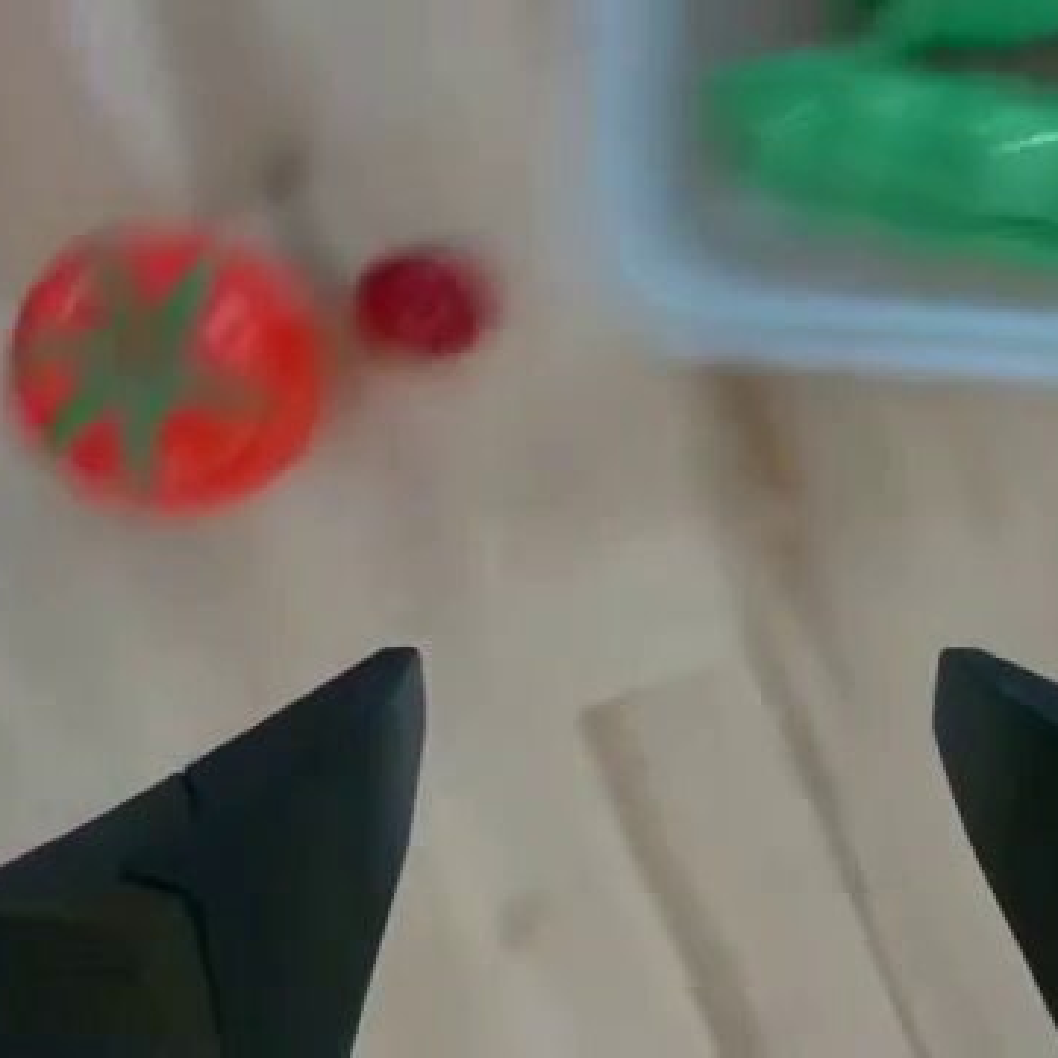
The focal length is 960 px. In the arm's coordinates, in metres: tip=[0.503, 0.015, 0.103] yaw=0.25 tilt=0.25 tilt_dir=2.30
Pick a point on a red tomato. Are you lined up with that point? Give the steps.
Red tomato: at (163, 365)
Going straight down, the gripper lands at: (718, 542)
Error right in the image ≈ -0.098 m
Error up in the image ≈ 0.037 m
Image right, in the arm's axes = (cos(yaw), sin(yaw)) = (cos(0.25), sin(0.25)) = (0.969, 0.247)
Image up, in the arm's axes = (-sin(yaw), cos(yaw)) = (-0.247, 0.969)
Move = error right × image right + error up × image up = -0.098 × (0.969, 0.247) + 0.037 × (-0.247, 0.969) = (-0.104, 0.012) m
Target = tip + move = (0.503, 0.015) + (-0.104, 0.012) = (0.399, 0.027) m
Distance to move = √((-0.104)² + 0.012²) = 0.105 m
Lined up (within 0.02 m)? 0.105 ≥ 0.02, so no
